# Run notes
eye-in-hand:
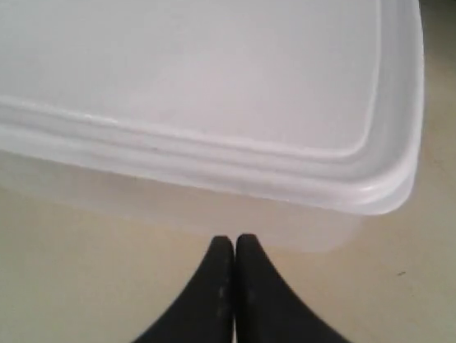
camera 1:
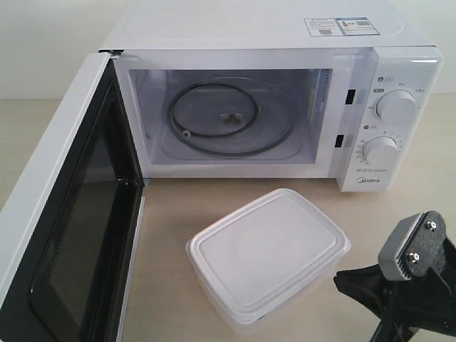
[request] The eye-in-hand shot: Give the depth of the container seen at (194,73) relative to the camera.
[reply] Maybe 145 mm.
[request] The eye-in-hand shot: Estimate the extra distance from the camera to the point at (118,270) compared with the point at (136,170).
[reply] Something like 38 mm.
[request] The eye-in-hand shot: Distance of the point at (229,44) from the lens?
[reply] I'd say 154 mm.
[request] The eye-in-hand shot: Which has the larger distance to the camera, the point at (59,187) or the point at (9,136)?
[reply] The point at (59,187) is deeper.
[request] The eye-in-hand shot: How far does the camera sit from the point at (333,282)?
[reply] I'd estimate 161 mm.
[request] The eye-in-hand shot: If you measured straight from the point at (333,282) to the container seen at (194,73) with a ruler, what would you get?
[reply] 96 mm or so.
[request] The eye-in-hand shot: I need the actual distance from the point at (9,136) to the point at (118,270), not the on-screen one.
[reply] 66 mm
